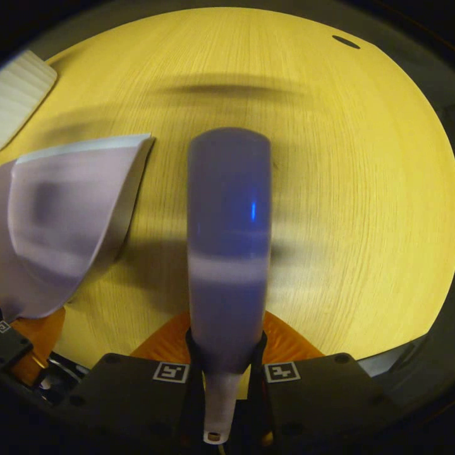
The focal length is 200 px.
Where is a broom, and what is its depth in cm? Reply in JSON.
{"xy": [229, 239], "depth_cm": 7.5}
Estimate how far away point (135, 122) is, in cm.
12.5
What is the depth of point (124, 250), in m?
0.14
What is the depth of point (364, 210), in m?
0.12
